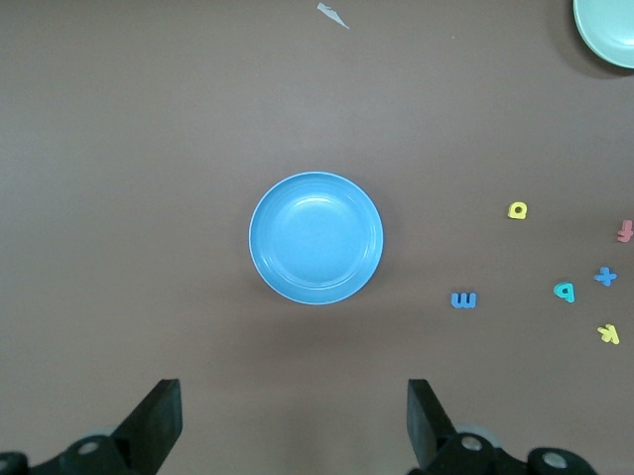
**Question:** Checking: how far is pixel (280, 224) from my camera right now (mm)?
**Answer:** around 582mm

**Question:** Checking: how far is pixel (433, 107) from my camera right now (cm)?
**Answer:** around 56.1cm

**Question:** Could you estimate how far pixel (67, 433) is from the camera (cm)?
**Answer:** around 64.4cm

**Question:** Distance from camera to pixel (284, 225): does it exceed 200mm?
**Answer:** yes

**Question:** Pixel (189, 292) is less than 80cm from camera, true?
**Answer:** yes

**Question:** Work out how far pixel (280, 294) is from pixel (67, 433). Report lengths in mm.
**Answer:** around 448mm

